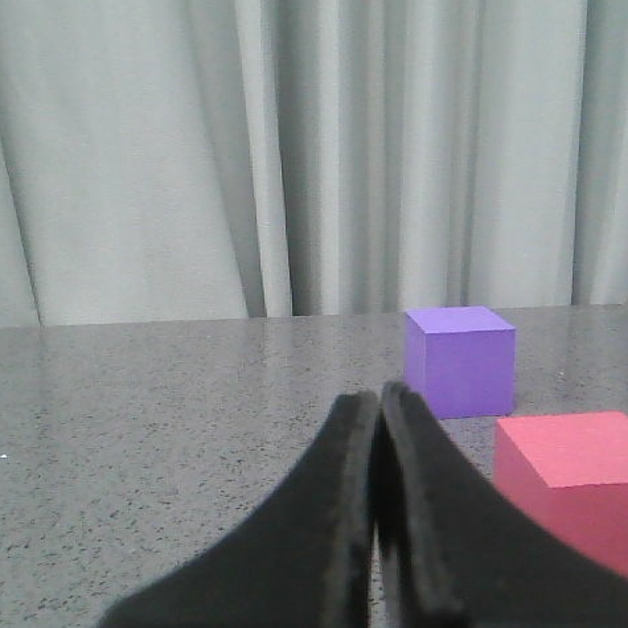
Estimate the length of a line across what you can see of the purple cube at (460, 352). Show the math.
Actual size ≈ 7.8 cm
Opposite edges: (460, 307), (460, 417)
Size in pixels = 417 - 307 = 110 px
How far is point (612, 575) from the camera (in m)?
0.063
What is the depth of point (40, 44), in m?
0.592
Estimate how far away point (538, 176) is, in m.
0.684
